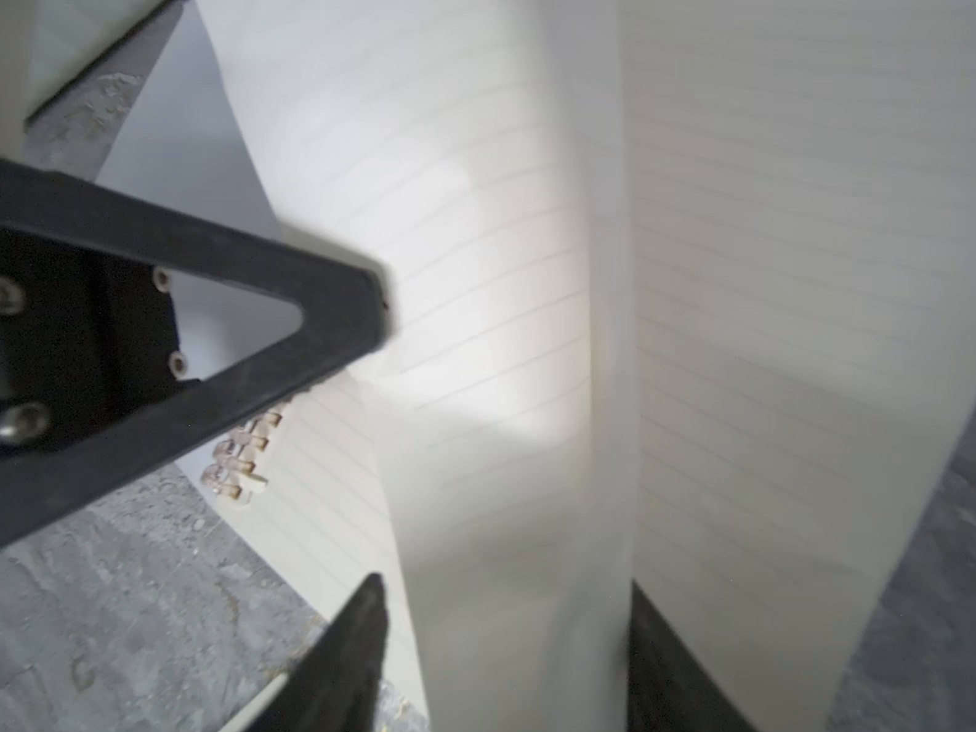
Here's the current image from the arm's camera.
vertical offset of the page at pixel 864,147 from the tool axis in the gripper's own frame? Use a full sentence.
The vertical component of the page at pixel 864,147's offset from the gripper axis, in the wrist image, is 8.6 cm up.
Measured only along the gripper's pointing direction, how far away from the fingertips is the page at pixel 864,147? Use a full sentence.
Along the tool axis, the page at pixel 864,147 sits beyond the tool tip by 7.0 cm.
Which side of the fingers is the page at pixel 864,147 on, and how far over? Use a full sentence.
The TCP must translate sideways to align with the page at pixel 864,147, by 10.3 cm to the right.
